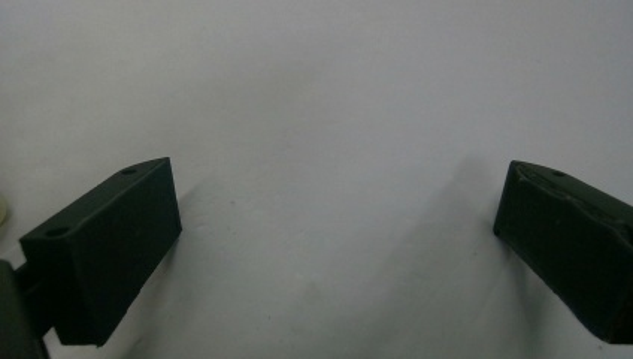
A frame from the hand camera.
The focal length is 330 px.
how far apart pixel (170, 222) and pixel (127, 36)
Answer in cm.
8.6 centimeters
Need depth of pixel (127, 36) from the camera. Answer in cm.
12.4 centimeters
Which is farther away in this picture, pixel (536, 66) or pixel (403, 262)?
pixel (536, 66)
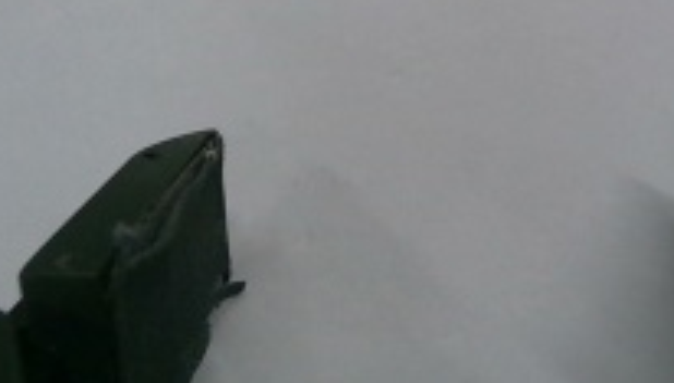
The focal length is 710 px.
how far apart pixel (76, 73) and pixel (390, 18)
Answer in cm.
5.6 centimeters
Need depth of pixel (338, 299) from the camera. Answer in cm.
10.6 centimeters
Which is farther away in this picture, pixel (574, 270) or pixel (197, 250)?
pixel (574, 270)
